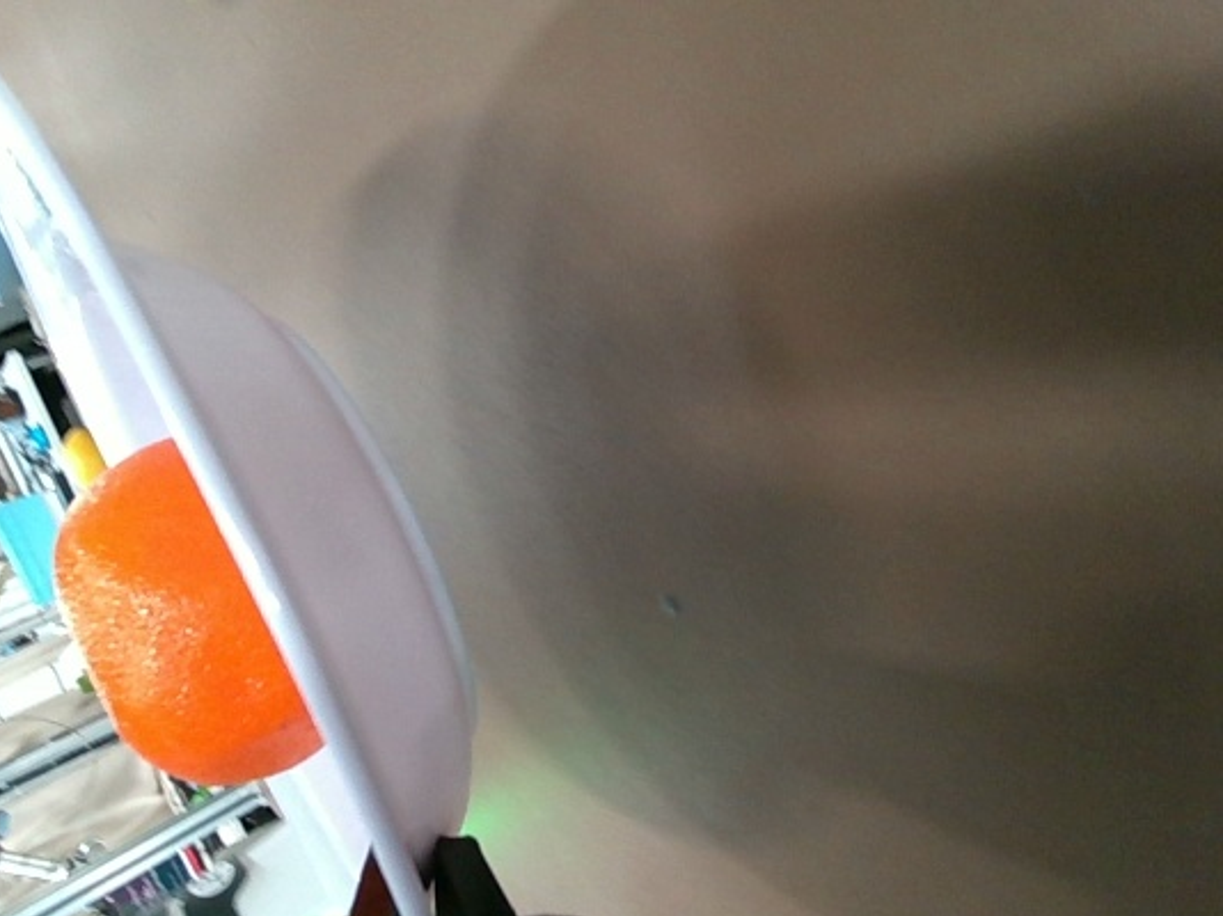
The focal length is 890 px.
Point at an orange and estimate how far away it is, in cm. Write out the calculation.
Position in the image: (186, 669)
Edges: (95, 484), (242, 779)
Apparent size = √((242 − 95)² + (779 − 484)²) = 330 px
Real size ≈ 6.2 cm
Depth = focal length × real size ÷ apparent size = 890 × 6.2 ÷ 330 = 16.7 cm
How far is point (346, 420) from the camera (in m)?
0.144
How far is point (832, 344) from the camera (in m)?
0.159
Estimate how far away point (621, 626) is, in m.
0.254
